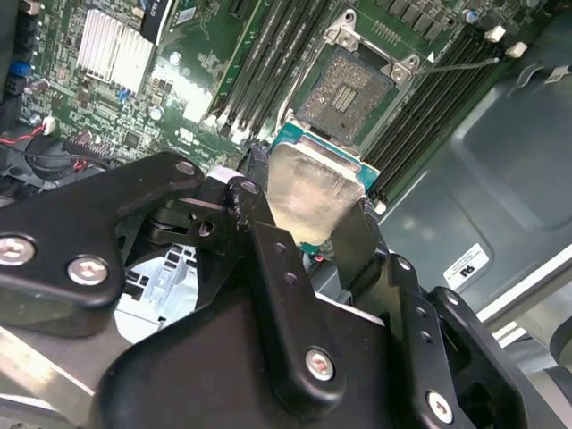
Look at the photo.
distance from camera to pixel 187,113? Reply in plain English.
It's about 27.5 cm away.
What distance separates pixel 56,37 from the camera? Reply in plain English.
Roughly 24.6 cm.
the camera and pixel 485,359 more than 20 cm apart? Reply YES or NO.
NO
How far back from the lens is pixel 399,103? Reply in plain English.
It's about 26.8 cm away.
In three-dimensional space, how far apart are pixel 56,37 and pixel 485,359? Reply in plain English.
Around 30.8 cm.
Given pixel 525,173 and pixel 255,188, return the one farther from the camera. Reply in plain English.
Pixel 525,173 is further.
